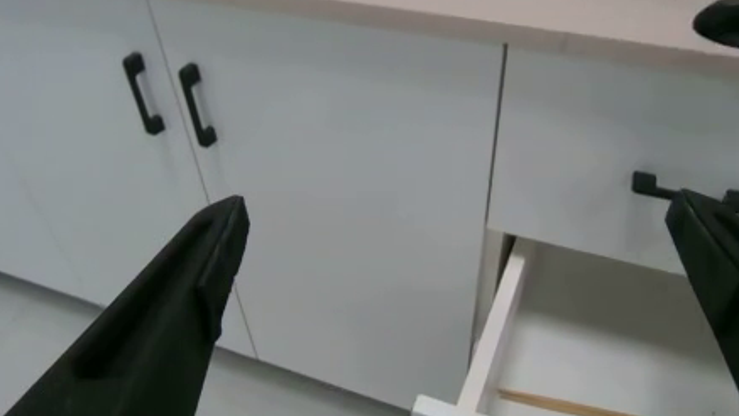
**What's the depth to point (685, 308) (centimeters)? A rough figure will do. Format: JSON**
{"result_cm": 70}

**Does point (592, 261) lie farther from the camera than point (175, 65)? Format: JSON**
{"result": true}

**What's the camera depth reading for point (685, 305) (centimeters)? A rough figure will do. Format: JSON**
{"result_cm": 71}

**Work out how far point (553, 9) is from the camera's viewpoint. [centimeters] A rough figure will do. Format: JSON**
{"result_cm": 48}

